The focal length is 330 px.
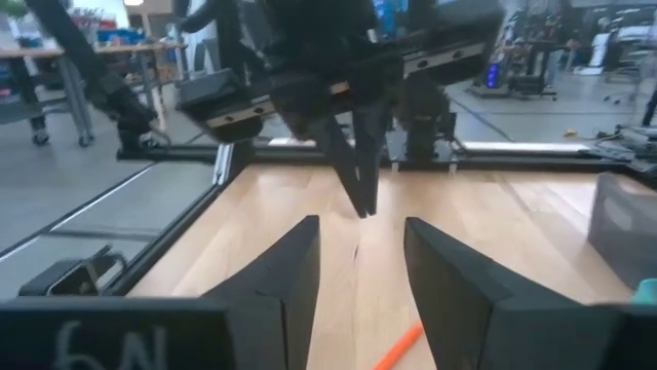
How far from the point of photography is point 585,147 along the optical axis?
694 mm

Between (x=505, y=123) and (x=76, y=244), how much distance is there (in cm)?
402.0

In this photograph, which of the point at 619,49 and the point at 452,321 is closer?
the point at 452,321

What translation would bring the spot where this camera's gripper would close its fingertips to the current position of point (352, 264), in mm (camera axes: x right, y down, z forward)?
(18, 75, 270)

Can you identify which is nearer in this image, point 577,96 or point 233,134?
point 233,134

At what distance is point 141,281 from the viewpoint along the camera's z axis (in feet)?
1.179

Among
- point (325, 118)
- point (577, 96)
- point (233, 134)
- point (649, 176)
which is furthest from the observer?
point (577, 96)

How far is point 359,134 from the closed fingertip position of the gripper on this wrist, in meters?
0.086

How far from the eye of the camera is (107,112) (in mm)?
661

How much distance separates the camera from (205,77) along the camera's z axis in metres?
0.196

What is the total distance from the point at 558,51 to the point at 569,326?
5830 millimetres

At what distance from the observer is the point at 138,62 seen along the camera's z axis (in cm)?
385.1

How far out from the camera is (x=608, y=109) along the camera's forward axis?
406.1 cm

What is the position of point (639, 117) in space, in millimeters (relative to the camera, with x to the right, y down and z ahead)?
(3345, -688, 3541)

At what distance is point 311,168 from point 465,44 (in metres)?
0.490

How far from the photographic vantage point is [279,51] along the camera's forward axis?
18.7 cm

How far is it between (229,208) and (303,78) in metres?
0.371

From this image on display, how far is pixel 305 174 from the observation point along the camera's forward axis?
24.99 inches

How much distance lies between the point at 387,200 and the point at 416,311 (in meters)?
0.235

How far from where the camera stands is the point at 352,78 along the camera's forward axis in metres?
0.183

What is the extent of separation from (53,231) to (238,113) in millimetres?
2457

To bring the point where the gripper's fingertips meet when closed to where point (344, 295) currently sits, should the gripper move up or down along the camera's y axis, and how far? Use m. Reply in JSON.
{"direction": "down", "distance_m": 0.095}

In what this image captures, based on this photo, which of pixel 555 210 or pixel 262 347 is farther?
pixel 555 210

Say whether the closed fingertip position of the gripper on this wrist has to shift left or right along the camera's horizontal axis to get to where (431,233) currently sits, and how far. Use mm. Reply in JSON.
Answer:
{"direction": "right", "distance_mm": 18}

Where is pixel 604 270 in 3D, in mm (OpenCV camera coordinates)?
(304, 97, 362)

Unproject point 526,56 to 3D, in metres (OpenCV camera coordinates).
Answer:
(2.838, -1.796, 4.714)

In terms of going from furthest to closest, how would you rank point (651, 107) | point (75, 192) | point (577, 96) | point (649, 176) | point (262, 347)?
point (577, 96) > point (651, 107) > point (75, 192) > point (649, 176) > point (262, 347)
